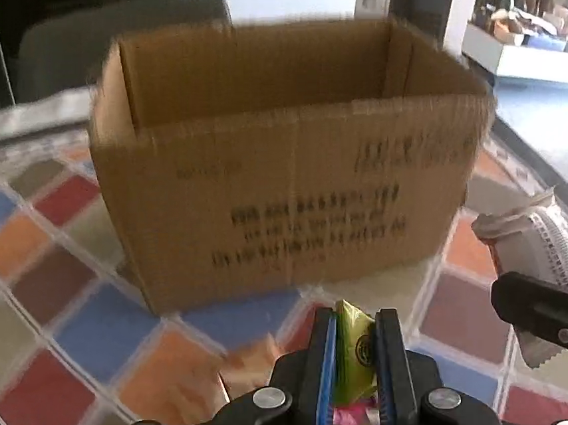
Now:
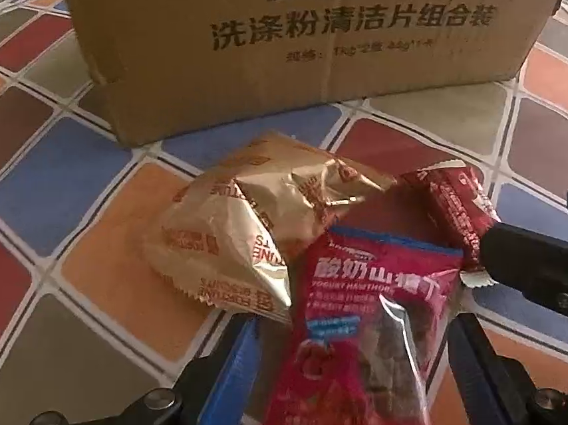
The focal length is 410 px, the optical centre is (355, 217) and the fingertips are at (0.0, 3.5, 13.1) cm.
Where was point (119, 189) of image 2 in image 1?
[153, 345]
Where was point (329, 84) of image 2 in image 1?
[291, 278]
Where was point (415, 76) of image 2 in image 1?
[353, 268]
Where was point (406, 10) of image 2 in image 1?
[338, 235]
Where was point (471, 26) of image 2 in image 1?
[390, 234]
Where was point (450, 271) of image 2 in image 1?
[362, 411]
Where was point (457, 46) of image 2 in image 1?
[382, 247]
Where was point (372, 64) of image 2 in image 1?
[321, 265]
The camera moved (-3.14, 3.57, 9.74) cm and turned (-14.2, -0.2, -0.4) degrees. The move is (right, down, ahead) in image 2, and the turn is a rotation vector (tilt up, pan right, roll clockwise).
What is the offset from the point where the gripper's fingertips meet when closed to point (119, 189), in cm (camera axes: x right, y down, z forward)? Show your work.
Match in image 1: (153, 345)
Lens distortion: too large to triangulate
Estimated depth ≈ 15.9 cm
Right of the camera ≈ -10.4 cm
Down from the camera ≈ -1.2 cm
From the fingertips = (right, down, depth) − fingertips = (-10.4, -1.2, 15.9) − (0.0, 3.5, 13.1) = (-10.4, -4.7, 2.8) cm
Would closing now pinch that exact spot? no
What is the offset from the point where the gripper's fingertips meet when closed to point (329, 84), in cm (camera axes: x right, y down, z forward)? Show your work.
Match in image 1: (291, 278)
Lens distortion: too large to triangulate
Estimated depth ≈ 18.6 cm
Right of the camera ≈ -1.2 cm
Down from the camera ≈ -6.3 cm
From the fingertips = (right, down, depth) − fingertips = (-1.2, -6.3, 18.6) − (0.0, 3.5, 13.1) = (-1.2, -9.8, 5.5) cm
Would closing now pinch that exact spot? no
